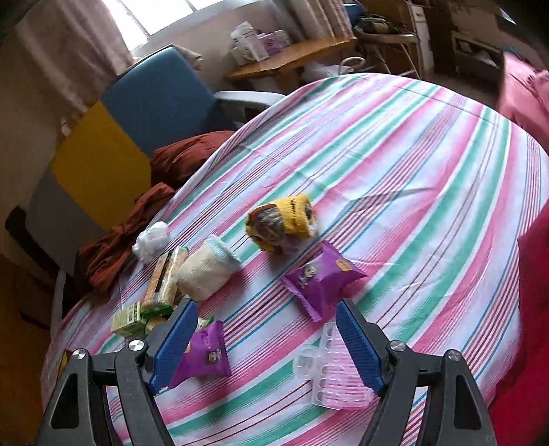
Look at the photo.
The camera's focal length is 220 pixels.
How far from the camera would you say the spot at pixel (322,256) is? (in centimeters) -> Approximately 18.0 cm.
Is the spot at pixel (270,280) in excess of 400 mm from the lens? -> no
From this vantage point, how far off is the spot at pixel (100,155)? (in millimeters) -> Roughly 648 mm from the viewpoint.
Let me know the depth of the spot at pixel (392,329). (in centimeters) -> About 14.3 cm from the camera.
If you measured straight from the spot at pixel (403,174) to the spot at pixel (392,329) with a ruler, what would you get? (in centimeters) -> My estimate is 17.7 cm.
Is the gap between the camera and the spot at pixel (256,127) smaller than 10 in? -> no
